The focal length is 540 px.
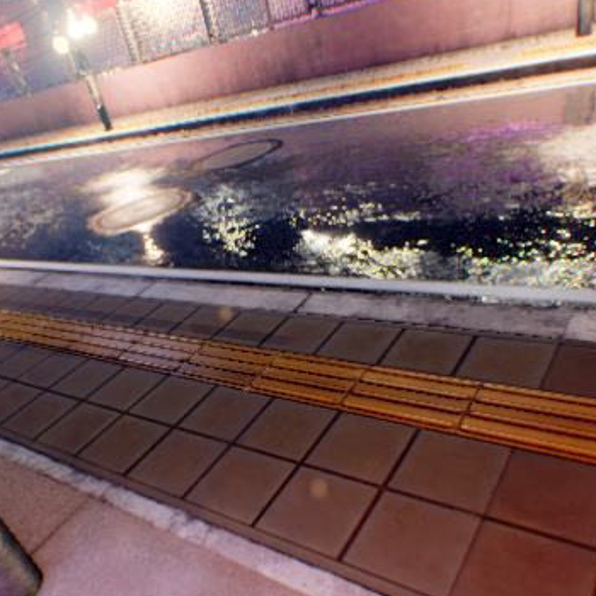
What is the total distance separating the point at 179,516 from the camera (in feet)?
6.23

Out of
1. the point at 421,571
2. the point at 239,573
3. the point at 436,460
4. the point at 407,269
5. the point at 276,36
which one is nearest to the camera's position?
the point at 421,571

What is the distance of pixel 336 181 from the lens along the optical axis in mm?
6087

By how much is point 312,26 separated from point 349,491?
11050mm

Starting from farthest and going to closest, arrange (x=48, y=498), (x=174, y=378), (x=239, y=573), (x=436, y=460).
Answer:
(x=174, y=378) > (x=48, y=498) > (x=436, y=460) > (x=239, y=573)

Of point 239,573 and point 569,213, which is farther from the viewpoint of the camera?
point 569,213

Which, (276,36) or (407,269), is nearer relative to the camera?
(407,269)

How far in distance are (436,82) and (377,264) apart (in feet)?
18.4

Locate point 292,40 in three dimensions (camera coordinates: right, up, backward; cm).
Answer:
(-17, 491, -1166)

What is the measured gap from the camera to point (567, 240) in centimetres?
368

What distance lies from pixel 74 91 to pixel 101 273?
12297mm

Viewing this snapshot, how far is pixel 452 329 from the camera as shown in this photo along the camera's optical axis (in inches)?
104

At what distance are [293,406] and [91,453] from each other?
3.13 feet

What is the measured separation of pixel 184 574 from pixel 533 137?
18.0ft

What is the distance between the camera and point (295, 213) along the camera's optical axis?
5450mm

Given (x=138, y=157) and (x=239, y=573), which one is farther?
(x=138, y=157)

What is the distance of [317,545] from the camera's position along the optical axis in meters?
1.67

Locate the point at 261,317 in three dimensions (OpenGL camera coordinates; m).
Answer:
(-0.22, -0.13, -3.19)

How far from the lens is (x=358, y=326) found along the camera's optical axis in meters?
2.87

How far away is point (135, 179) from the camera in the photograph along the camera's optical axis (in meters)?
8.81

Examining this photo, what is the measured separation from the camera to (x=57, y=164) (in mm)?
12486

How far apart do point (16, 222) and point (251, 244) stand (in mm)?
5023

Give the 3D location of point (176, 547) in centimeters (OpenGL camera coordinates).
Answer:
(-43, -87, -177)
